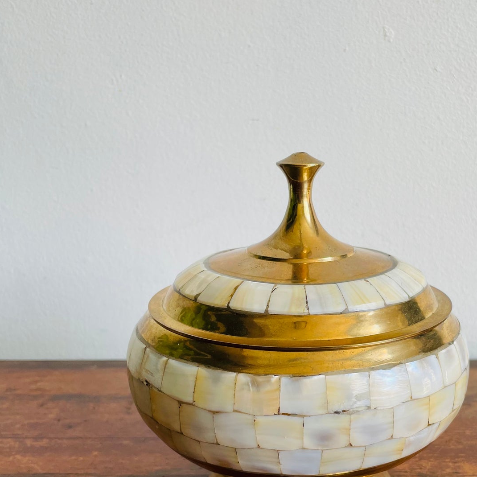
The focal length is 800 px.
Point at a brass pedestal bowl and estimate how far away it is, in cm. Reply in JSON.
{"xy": [299, 380], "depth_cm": 27.2}
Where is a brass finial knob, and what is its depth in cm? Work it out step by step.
Location: (300, 220)
Opposite edges: (300, 151), (301, 262)
Apparent span = √((301 − 300)² + (262 − 151)²) = 111 px
Actual span ≈ 4.4 cm
Depth = focal length × actual span ÷ apparent span = 800 × 4.4 ÷ 111 = 31.7 cm
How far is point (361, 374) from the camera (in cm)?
27.6
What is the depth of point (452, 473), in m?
0.376
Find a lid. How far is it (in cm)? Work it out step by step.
Location: (299, 288)
Opposite edges: (152, 299), (443, 294)
Apparent span = √((443 − 152)² + (299 − 294)²) = 291 px
Actual span ≈ 10.8 cm
Depth = focal length × actual span ÷ apparent span = 800 × 10.8 ÷ 291 = 29.7 cm
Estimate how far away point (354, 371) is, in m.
0.276
